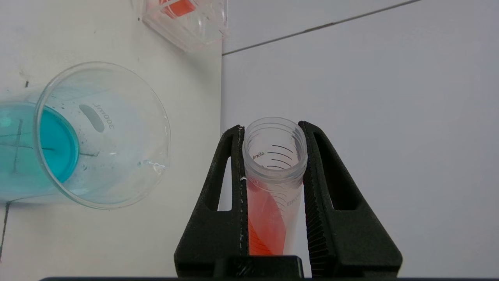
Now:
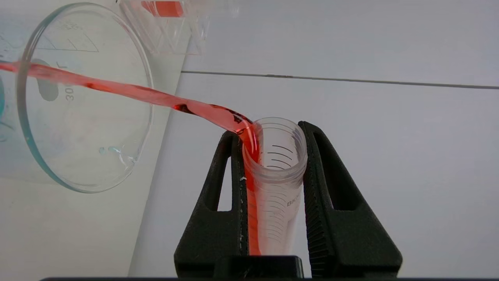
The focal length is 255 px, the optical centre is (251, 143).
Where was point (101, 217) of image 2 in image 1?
[181, 203]
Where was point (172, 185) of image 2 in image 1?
hidden
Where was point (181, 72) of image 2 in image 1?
[222, 55]
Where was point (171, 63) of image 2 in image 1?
[209, 52]
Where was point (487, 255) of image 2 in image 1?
out of view
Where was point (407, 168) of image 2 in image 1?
out of view
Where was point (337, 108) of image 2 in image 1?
[391, 44]
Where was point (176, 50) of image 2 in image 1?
[204, 41]
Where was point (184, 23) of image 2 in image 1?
[201, 14]
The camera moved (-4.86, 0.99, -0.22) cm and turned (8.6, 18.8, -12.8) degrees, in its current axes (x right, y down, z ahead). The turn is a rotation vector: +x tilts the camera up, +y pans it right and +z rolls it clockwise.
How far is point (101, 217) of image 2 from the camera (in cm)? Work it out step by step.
Same point in image 1: (181, 203)
Lens distortion: small
Corrected for the turn = (181, 203) rotated by (-8.6, -18.8, 12.8) degrees = (52, 228)
Parallax in x = 52 - 101 = -49 px
Pixels from centre = 52 - 251 = -199 px
Depth = (focal length * move right - pixels from centre * move ahead) / parallax = (255 * (-4.86) - (-199) * (-0.22)) / (-49) = (-1239.3 - 43.78) / (-49) = -1283.08 / (-49) = 26.2 cm
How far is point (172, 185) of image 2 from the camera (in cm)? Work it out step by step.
Same point in image 1: hidden, so can't triangulate
Depth: about 37.8 cm
